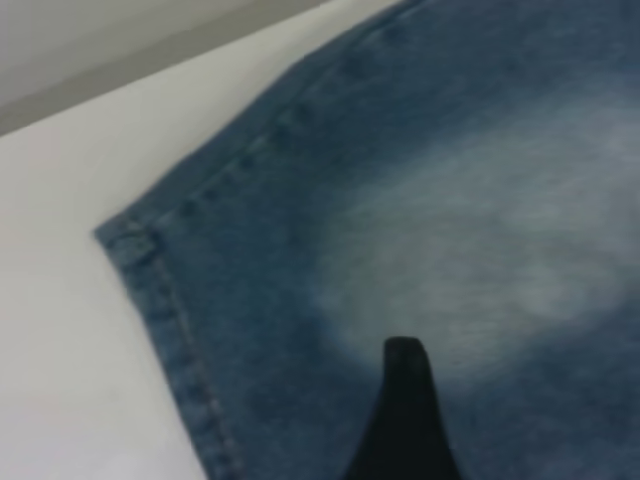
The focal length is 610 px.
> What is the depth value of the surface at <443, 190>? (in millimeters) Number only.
275
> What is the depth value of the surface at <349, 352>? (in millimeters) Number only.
284
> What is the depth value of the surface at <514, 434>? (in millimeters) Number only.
265
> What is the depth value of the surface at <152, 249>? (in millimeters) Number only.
299
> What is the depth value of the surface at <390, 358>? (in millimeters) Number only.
116
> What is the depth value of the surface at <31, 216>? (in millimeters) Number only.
317
